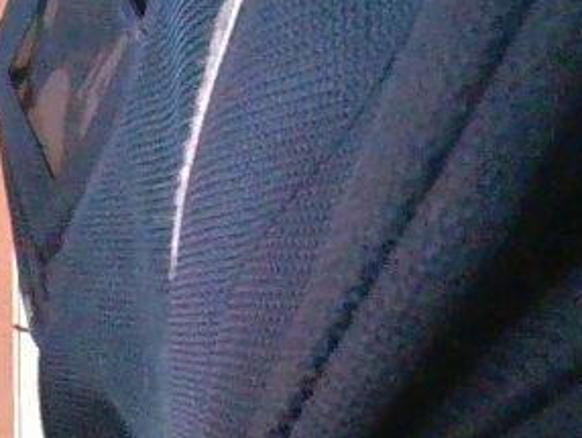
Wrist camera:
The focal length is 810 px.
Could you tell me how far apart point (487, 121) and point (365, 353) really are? 1.9 cm
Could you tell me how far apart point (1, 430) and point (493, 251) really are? 63.7 cm
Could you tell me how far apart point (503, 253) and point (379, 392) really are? 1.3 cm
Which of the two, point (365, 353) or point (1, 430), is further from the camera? point (1, 430)
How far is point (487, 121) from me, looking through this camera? 5.9 cm
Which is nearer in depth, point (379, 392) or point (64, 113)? point (379, 392)
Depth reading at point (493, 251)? 5.9 cm
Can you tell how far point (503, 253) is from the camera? 5.9 cm
